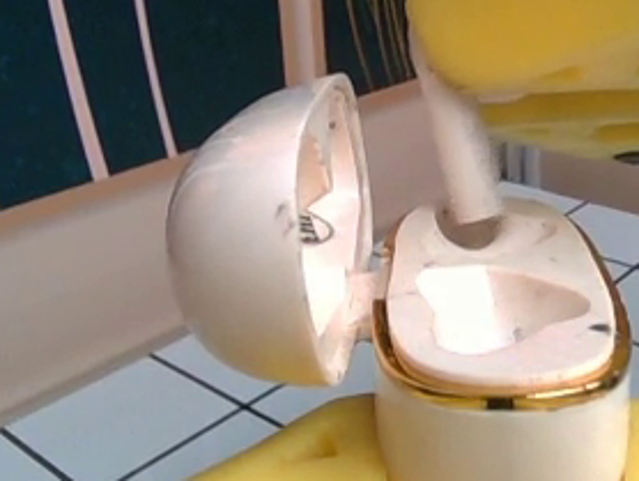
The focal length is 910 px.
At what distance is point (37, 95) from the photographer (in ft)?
1.929

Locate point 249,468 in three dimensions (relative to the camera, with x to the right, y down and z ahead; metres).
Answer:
(-0.005, 0.018, 0.079)

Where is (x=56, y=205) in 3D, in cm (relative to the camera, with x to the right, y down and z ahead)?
(-16.5, -2.4, 61.6)

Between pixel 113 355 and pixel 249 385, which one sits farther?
pixel 113 355

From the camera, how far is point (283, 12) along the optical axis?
701mm

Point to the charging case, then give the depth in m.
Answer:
[504, 454], 0.069 m

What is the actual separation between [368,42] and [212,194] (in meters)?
0.711

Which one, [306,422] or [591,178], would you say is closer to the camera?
[306,422]

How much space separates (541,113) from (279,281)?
0.183 feet

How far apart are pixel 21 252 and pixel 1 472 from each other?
0.136 meters

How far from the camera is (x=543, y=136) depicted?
12.4 cm

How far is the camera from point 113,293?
66.2 cm

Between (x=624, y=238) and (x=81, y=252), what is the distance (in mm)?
418

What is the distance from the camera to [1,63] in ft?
1.862

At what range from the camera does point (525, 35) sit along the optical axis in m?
0.094

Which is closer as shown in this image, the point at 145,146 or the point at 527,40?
the point at 527,40

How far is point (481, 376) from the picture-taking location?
7.0cm

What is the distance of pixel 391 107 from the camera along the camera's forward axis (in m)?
0.808
